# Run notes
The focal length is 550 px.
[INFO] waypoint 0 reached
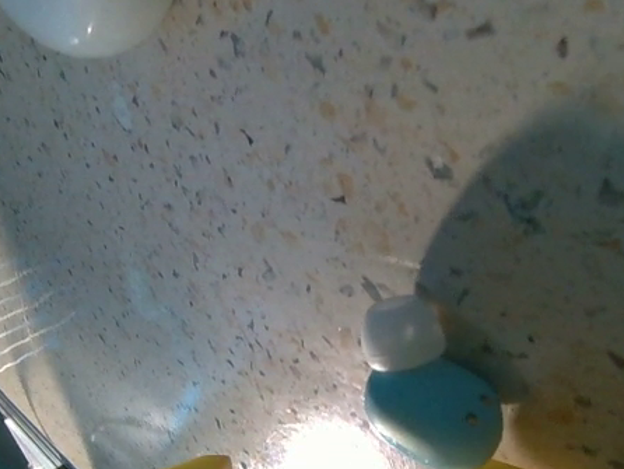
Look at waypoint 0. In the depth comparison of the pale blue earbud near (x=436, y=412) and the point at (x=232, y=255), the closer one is the pale blue earbud near (x=436, y=412).
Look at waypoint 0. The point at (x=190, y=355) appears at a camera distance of 15.7 centimetres.
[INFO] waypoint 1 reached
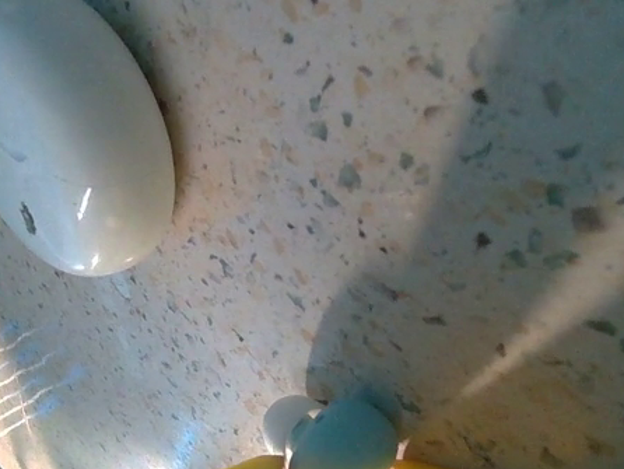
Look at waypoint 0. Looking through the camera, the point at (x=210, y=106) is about 10.2 centimetres away.
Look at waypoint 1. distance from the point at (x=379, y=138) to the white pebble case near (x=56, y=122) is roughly 4.6 centimetres
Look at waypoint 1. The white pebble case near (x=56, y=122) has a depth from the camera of 7.9 centimetres.
